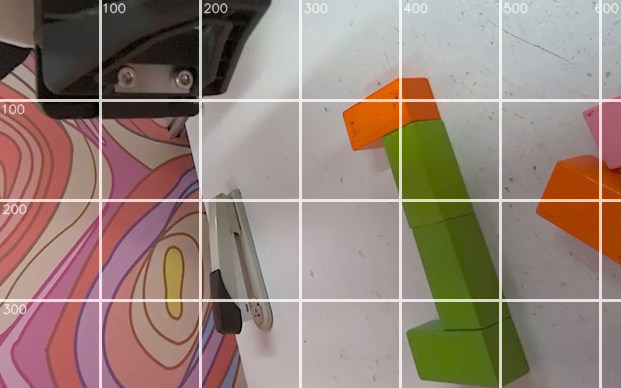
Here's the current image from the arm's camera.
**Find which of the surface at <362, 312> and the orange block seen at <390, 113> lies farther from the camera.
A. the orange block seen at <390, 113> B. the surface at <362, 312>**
B

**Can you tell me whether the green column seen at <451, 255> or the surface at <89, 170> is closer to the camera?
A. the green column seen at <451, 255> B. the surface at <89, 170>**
A

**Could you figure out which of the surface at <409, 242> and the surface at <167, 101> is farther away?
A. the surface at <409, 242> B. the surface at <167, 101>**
A

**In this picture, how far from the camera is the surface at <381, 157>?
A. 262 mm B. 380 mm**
B

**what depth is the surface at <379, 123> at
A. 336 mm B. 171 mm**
A

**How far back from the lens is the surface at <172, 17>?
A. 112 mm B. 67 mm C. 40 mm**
A

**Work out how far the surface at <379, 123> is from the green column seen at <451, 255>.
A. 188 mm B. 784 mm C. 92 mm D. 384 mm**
C

